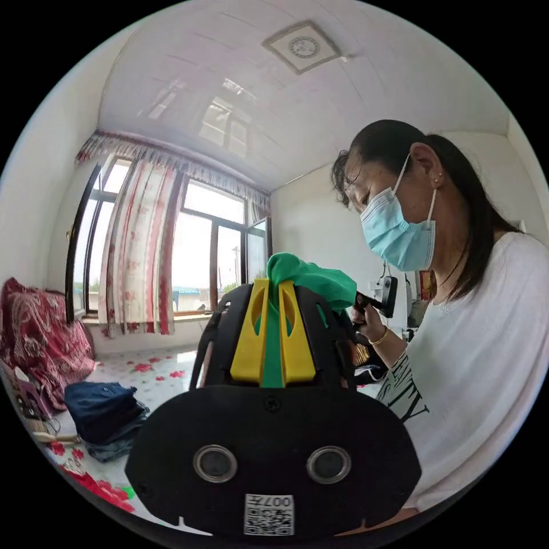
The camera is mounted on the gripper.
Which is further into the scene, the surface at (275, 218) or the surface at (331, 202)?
The surface at (275, 218)

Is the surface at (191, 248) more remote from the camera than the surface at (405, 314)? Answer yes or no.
Yes

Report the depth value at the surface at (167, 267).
1.65 m

